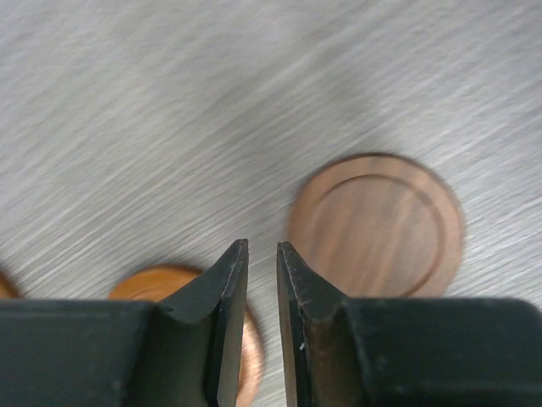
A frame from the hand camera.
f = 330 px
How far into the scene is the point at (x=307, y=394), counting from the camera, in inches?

2.5 inches

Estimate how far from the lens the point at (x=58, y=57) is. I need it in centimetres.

19.2 centimetres

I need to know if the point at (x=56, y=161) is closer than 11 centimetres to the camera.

no

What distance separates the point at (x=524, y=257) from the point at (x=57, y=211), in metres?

0.268 metres

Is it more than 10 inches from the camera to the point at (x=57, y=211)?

no

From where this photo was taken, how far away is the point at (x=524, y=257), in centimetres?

16.5 centimetres

